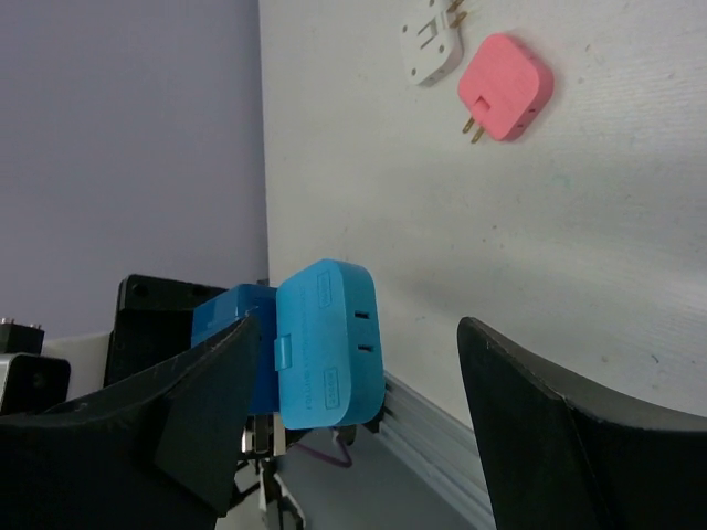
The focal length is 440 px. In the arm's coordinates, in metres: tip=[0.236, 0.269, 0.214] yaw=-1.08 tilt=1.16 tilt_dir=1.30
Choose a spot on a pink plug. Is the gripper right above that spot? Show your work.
Pink plug: pixel (506, 85)
Spot straight below the gripper: (653, 269)
Offset right in the picture ≈ -0.098 m
Offset up in the picture ≈ 0.116 m
Picture right, in the arm's axes = (cos(yaw), sin(yaw)) = (cos(-1.08), sin(-1.08)) = (0.471, -0.882)
Picture up, in the arm's axes = (-sin(yaw), cos(yaw)) = (0.882, 0.471)
Move = offset right × picture right + offset up × picture up = -0.098 × (0.471, -0.882) + 0.116 × (0.882, 0.471) = (0.056, 0.141) m
Target = tip + move = (0.236, 0.269) + (0.056, 0.141) = (0.292, 0.410) m
Length of the move = √(0.056² + 0.141²) = 0.152 m
Lined up (within 0.02 m)? 0.152 ≥ 0.02, so no
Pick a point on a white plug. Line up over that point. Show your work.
White plug: pixel (433, 52)
Spot straight below the gripper: (653, 269)
Offset right in the picture ≈ -0.172 m
Offset up in the picture ≈ 0.154 m
Picture right, in the arm's axes = (cos(yaw), sin(yaw)) = (cos(-1.08), sin(-1.08)) = (0.471, -0.882)
Picture up, in the arm's axes = (-sin(yaw), cos(yaw)) = (0.882, 0.471)
Move = offset right × picture right + offset up × picture up = -0.172 × (0.471, -0.882) + 0.154 × (0.882, 0.471) = (0.055, 0.224) m
Target = tip + move = (0.236, 0.269) + (0.055, 0.224) = (0.291, 0.493) m
Length of the move = √(0.055² + 0.224²) = 0.231 m
Already lined up (within 0.02 m)? 0.231 ≥ 0.02, so no
